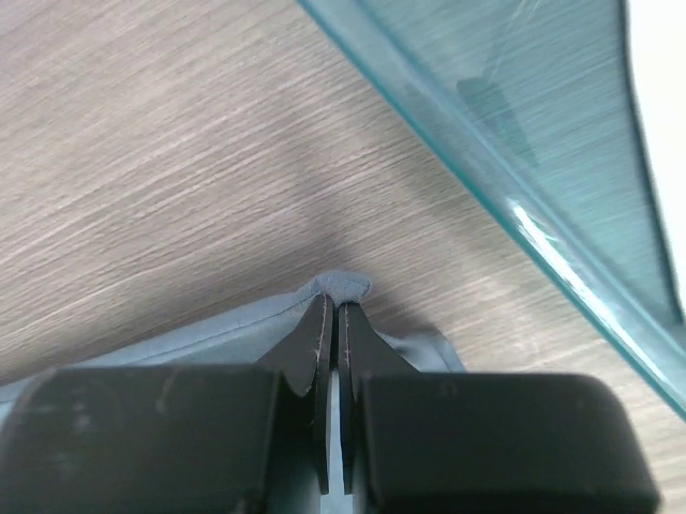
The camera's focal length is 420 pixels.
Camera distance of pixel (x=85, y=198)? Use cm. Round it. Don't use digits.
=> Twenty-four centimetres.
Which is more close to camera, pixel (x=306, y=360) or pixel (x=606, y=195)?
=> Pixel (x=306, y=360).
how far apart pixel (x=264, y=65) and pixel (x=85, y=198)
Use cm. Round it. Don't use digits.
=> Thirteen centimetres.
